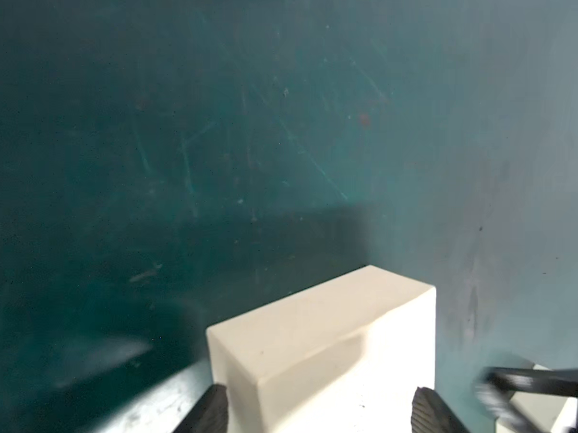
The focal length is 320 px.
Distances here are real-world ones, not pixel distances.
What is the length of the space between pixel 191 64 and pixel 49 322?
7.3 cm

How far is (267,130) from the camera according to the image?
0.112 m

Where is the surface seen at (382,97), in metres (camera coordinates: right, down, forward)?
(0.042, -0.049, 0.141)

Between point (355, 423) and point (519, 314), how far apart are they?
0.244 metres

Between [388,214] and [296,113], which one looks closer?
[296,113]

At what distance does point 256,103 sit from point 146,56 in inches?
1.29

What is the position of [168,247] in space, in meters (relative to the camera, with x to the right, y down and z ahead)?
(-0.035, 0.009, 0.098)

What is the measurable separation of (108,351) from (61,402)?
14mm

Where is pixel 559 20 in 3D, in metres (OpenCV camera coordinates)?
(0.219, -0.148, 0.243)

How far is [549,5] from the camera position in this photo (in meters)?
0.230

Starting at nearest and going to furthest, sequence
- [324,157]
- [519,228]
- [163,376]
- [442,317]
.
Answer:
[163,376] → [324,157] → [442,317] → [519,228]

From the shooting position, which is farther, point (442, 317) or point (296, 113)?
point (442, 317)

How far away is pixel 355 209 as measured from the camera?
0.454 ft

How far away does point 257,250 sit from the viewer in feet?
0.374

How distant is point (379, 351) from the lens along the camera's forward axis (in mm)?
101

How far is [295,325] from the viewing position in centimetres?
10.3

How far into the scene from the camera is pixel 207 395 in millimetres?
89

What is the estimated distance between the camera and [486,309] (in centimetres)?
22.4

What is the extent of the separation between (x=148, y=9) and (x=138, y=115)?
0.084 feet

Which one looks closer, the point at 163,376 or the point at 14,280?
the point at 14,280

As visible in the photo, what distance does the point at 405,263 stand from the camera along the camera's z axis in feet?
0.534

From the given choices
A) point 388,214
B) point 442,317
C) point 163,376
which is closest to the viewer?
point 163,376

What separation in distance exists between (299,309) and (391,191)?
72mm
